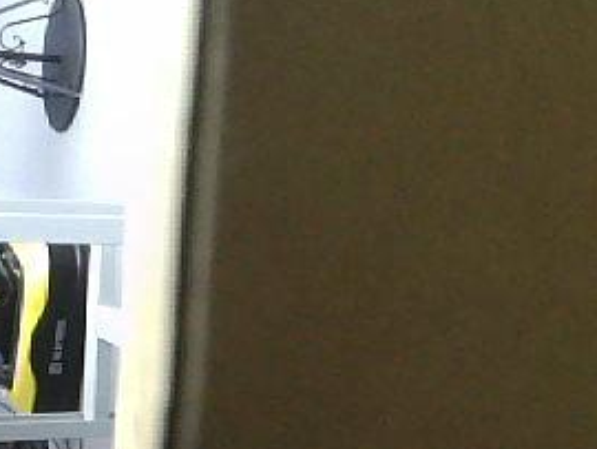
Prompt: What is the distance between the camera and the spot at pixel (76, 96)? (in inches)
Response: Looks like 135.7in.

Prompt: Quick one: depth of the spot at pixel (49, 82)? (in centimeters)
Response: 356.8cm.

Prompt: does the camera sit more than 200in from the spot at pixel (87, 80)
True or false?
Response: False.

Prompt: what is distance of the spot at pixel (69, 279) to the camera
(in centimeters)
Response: I'd estimate 305.0cm.

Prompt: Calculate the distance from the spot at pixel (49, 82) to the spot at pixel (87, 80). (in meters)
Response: It comes to 0.246m.

